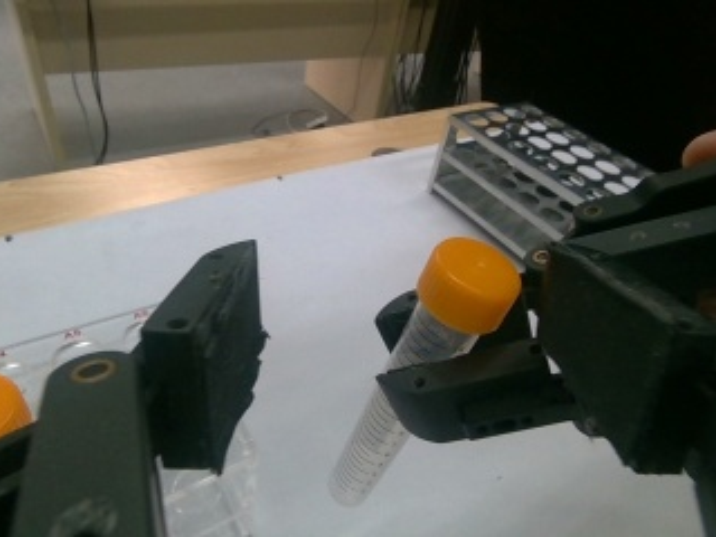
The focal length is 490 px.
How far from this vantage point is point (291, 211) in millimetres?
381

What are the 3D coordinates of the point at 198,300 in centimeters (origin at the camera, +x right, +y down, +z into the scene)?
(-2.5, 0.5, 7.6)

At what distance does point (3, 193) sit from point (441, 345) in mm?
402

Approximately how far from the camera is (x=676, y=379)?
0.07m

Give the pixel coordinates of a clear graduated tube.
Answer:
[381,432]

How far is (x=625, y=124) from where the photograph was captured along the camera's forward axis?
1.09 meters

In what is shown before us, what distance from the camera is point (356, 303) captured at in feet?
1.04

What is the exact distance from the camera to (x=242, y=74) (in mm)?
2360

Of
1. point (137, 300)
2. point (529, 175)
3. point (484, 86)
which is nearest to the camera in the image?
point (137, 300)

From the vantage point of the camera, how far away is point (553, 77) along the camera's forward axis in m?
1.25

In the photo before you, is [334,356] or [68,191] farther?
[68,191]

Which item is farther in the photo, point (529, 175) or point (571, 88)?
point (571, 88)

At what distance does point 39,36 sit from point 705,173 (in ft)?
4.97

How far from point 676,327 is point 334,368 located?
0.22m

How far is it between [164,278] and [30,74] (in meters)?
1.39

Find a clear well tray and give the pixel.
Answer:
(202, 504)

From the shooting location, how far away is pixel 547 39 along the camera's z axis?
1237 millimetres

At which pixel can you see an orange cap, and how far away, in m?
(470, 283), 0.102 m

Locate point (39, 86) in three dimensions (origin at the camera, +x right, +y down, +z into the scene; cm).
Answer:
(-87.1, -49.8, 130.3)

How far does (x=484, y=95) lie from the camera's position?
4.933 ft
